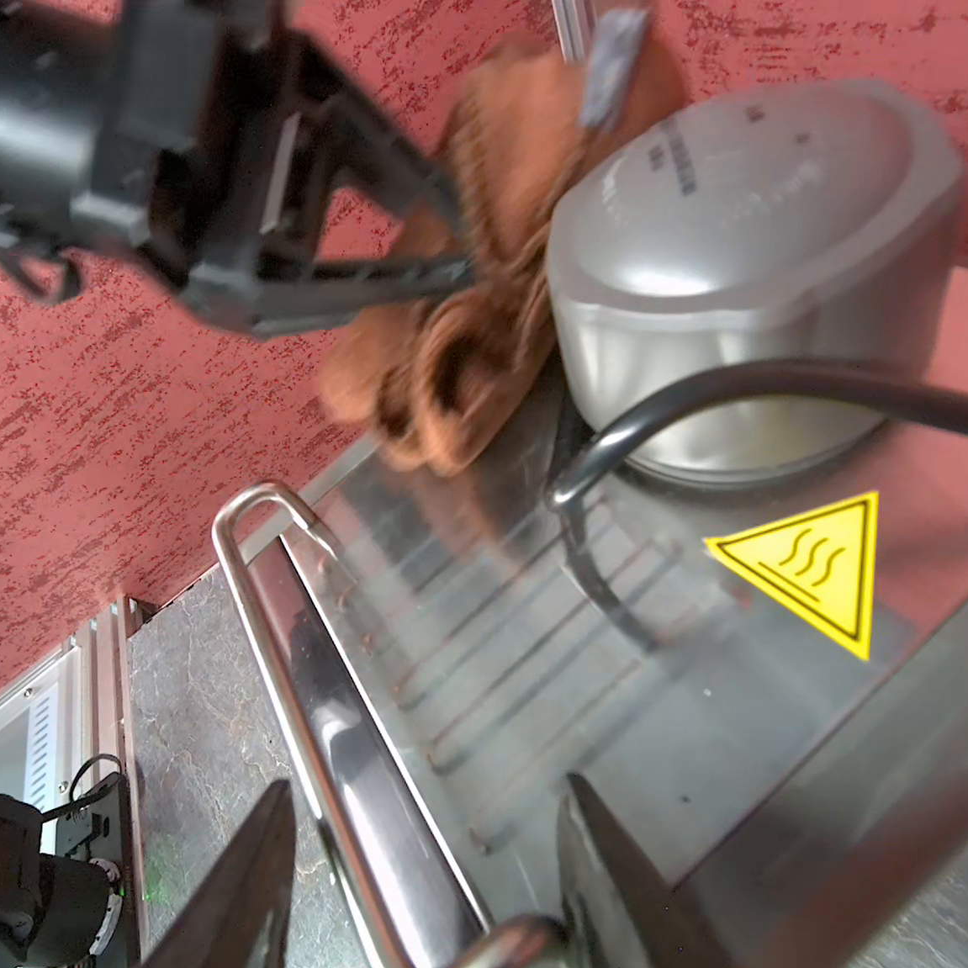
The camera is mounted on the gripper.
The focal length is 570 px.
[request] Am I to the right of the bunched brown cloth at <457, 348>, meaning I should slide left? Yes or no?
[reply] No.
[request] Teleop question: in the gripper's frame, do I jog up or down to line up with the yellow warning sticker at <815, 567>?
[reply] Up.
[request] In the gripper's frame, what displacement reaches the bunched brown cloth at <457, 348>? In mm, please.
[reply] Right by 11 millimeters / up by 50 millimeters / forward by 103 millimeters.
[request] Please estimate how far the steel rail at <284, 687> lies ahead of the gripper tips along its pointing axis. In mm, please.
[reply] 33 millimeters.
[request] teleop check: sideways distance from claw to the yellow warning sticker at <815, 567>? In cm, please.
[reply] Right by 8 centimeters.
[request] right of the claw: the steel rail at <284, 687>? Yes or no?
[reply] No.
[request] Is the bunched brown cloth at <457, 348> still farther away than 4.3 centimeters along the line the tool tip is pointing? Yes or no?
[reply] Yes.
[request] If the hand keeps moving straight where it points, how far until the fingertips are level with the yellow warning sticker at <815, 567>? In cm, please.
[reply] 3 centimeters.
